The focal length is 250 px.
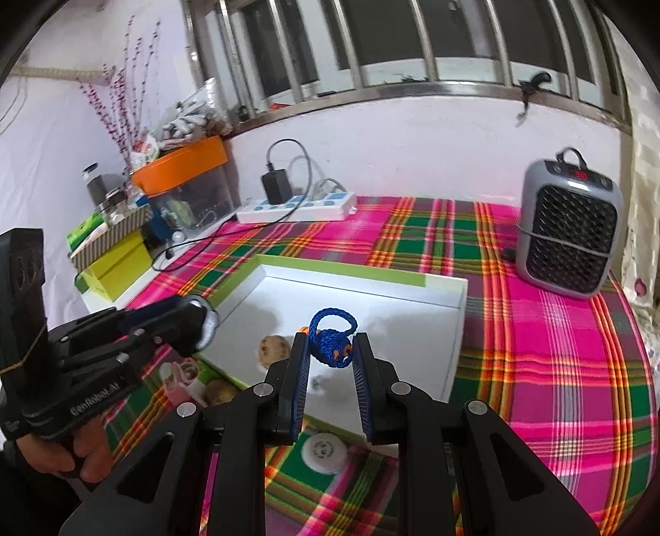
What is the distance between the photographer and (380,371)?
9.1 cm

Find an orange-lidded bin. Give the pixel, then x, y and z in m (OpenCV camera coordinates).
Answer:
[185,181], at (-0.320, -0.214, 0.477)

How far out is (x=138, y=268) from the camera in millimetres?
454

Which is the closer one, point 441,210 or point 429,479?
point 429,479

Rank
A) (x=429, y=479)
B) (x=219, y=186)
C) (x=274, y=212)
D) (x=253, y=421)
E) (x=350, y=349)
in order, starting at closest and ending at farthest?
(x=429, y=479), (x=253, y=421), (x=350, y=349), (x=274, y=212), (x=219, y=186)

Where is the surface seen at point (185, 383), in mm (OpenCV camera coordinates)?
(-127, 95, 185)

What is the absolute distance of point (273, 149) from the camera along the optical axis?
0.53 m

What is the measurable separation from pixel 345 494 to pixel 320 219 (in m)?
0.40

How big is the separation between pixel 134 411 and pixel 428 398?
0.28m

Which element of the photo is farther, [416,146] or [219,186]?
[219,186]

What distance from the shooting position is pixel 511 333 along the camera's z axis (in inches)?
6.92

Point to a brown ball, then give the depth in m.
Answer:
[272, 349], 0.195 m

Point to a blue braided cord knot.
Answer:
[330,344]

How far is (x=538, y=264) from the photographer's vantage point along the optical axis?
0.18m

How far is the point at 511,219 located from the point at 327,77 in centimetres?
47.4

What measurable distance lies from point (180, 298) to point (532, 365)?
28.1 cm

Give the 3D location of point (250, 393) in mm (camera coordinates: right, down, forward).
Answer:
(-26, 39, 76)

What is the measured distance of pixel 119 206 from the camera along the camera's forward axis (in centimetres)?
70.7

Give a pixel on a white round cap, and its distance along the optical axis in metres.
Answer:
(323,449), 0.129 metres

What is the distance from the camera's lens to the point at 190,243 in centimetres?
52.4

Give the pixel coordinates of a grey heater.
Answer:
[567,243]

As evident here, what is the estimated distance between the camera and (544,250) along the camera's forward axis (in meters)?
0.18
